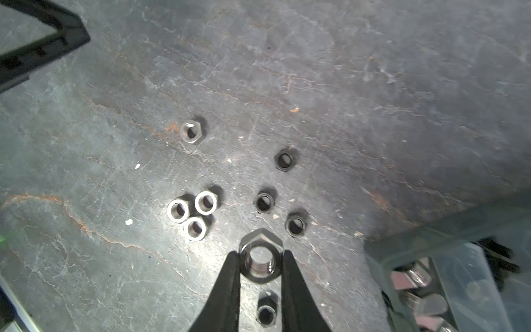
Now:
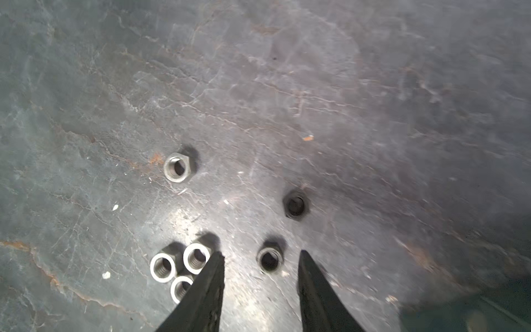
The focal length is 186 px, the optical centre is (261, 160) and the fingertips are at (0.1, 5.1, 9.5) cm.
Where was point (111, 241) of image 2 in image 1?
[134, 193]
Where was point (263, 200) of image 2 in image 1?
[258, 159]
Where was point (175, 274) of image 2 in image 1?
[188, 215]
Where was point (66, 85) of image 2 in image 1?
[96, 67]
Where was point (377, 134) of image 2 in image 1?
[348, 107]
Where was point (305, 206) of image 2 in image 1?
[292, 163]
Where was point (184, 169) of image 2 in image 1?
[195, 133]
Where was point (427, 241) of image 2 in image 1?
[385, 188]
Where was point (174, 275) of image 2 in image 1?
[187, 216]
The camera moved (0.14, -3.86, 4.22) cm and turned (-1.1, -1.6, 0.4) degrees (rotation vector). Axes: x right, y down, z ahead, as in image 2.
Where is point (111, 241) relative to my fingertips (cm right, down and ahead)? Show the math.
Match in image 1: (134, 193)
Lens distortion: small
With the camera's turn undone = (134, 193) rotated by (1.1, 1.6, -0.4) degrees = (142, 190)
Parallax in y = 190 - 241 = -51 px
Pixels from centre = 190 - 160 = 30 px
Depth = (focal length × move down - pixels from centre × move ahead) / parallax = (186 × (-3.86) - 30 × 4.22) / (-51) = (-717.96 - 126.6) / (-51) = -844.56 / (-51) = 16.6 cm
Right of the camera ≈ -13.3 cm
Down from the camera ≈ 6.7 cm
Offset = (right, down, depth) - fingertips = (-13.3, 6.7, 16.6) - (0.1, 5.1, 9.5) = (-13.4, 1.6, 7.1) cm
Between the fingers? no
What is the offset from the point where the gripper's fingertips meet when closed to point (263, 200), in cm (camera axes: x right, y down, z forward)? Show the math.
Match in image 1: (258, 159)
Lens distortion: small
With the camera's turn undone = (258, 159) rotated by (1.1, 1.6, -0.4) degrees = (263, 155)
Parallax in y = 155 - 200 = -45 px
Pixels from centre = 155 - 160 = -5 px
Depth = (focal length × move down - pixels from centre × move ahead) / parallax = (186 × (-3.86) - (-5) × 4.22) / (-45) = (-717.96 - (-21.1)) / (-45) = -696.86 / (-45) = 15.5 cm
Right of the camera ≈ 0.2 cm
Down from the camera ≈ 3.1 cm
Offset = (right, down, depth) - fingertips = (0.2, 3.1, 15.5) - (0.1, 5.1, 9.5) = (0.1, -2.0, 6.0) cm
Between the fingers? no
